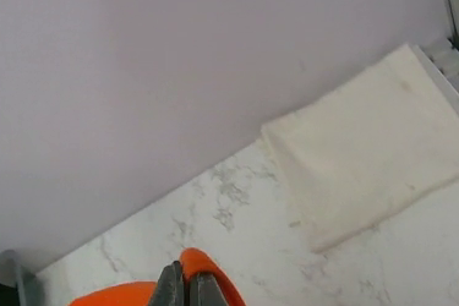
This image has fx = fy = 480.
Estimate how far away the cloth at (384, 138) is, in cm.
61.4
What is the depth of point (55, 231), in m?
0.89
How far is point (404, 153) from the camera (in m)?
0.61
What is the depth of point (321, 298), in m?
0.61
